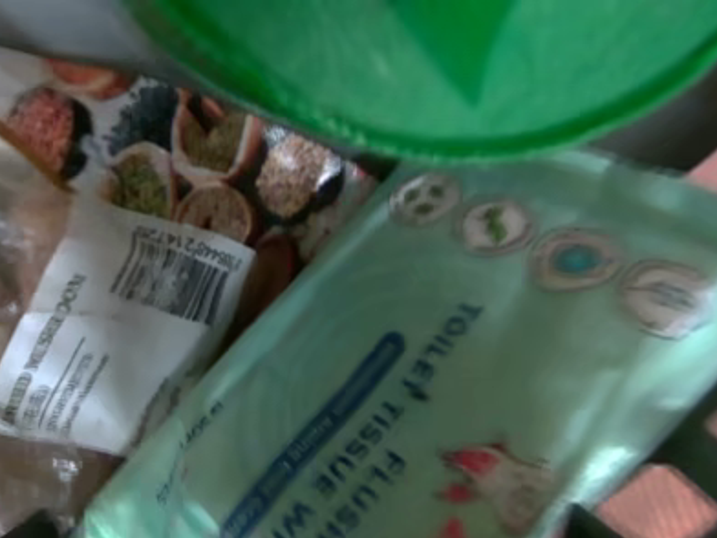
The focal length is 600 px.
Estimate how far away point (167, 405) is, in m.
0.115
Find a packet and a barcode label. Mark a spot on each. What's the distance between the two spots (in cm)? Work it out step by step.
Packet: at (536, 299), depth ~ 9.4 cm
Barcode label: at (167, 280), depth ~ 10.9 cm
Gap in the image plane ~ 6.2 cm
Depth gap = 10.9 - 9.4 = 1.5 cm
Total distance = sqrt(gap in the image plane**2 + depth gap**2) = sqrt(6.2**2 + 1.5**2) = 6.4 cm
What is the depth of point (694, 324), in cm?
8.6
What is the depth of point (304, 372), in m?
0.103
